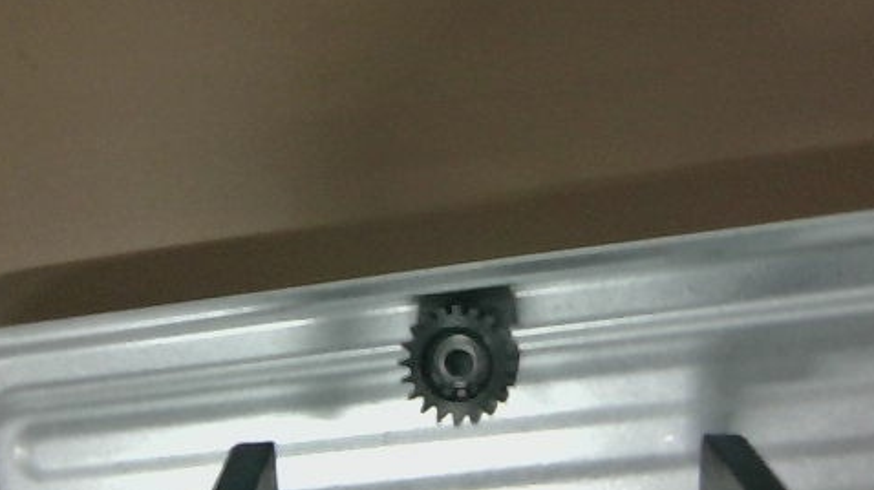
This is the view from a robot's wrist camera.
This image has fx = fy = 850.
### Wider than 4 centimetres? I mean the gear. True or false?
False.

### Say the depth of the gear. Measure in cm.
15.6 centimetres.

